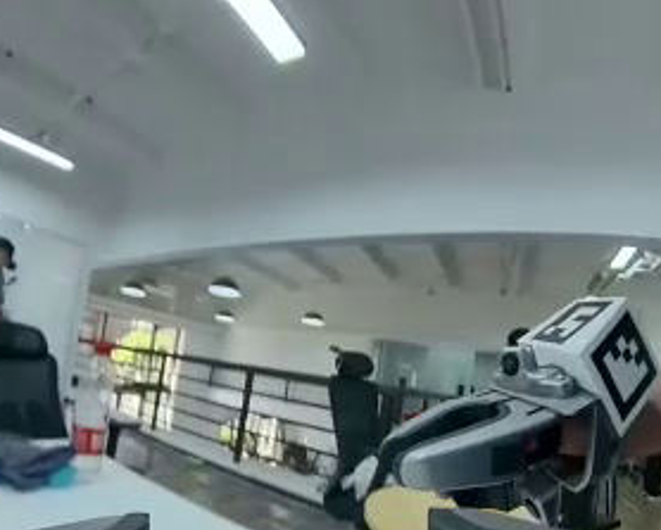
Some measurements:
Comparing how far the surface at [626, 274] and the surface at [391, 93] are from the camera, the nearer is the surface at [391, 93].
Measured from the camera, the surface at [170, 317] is 17.8 feet away.
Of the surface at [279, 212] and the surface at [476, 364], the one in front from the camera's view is the surface at [279, 212].
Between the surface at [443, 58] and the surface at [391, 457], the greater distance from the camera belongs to the surface at [443, 58].
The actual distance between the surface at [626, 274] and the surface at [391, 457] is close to 18.4 feet.
